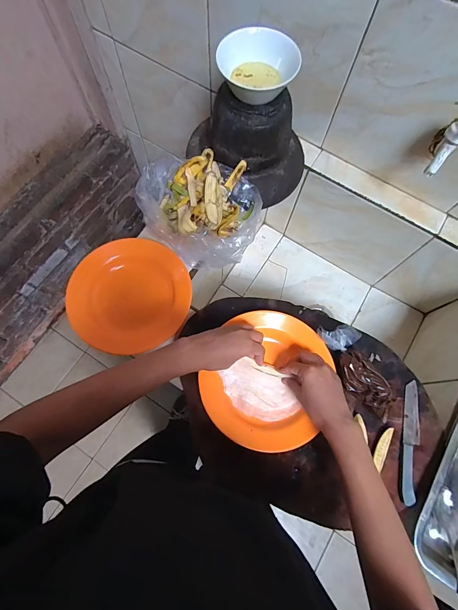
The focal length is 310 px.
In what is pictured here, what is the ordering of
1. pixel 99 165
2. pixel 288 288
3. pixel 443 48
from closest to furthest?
pixel 443 48 → pixel 288 288 → pixel 99 165

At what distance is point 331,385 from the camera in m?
0.426

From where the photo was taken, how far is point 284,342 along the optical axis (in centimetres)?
52.9

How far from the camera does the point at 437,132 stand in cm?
53.2

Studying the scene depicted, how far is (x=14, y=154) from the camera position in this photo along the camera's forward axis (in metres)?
0.895

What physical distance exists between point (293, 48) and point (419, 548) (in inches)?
29.38

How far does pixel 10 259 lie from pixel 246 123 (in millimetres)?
859

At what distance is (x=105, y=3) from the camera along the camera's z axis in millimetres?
713

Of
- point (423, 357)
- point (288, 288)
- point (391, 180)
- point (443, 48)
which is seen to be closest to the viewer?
point (443, 48)

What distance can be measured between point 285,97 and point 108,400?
21.38 inches

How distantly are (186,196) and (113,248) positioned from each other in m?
0.165

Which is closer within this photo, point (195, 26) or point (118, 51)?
point (195, 26)

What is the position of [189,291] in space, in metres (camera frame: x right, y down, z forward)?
(-0.071, -0.024, 0.561)

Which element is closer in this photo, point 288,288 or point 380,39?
point 380,39

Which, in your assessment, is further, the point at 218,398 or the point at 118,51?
the point at 118,51

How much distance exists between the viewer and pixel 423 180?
625 mm

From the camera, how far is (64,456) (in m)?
1.135

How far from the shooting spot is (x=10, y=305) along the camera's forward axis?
1.078 m

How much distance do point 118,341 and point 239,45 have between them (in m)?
0.511

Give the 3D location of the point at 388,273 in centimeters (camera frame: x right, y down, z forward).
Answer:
(41.8, -8.3, 82.4)

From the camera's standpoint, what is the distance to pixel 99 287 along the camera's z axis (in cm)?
56.3

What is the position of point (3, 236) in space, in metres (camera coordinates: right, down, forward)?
(-0.669, -0.204, 0.929)

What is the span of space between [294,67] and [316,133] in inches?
7.83
